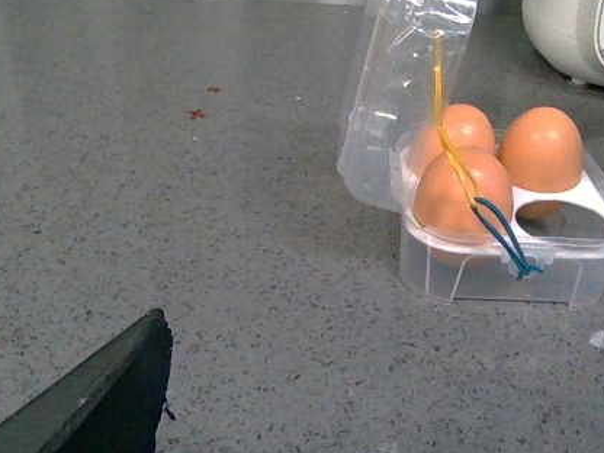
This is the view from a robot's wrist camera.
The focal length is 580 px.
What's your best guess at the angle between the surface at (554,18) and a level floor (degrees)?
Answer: approx. 87°
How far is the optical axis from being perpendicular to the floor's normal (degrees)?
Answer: approx. 34°
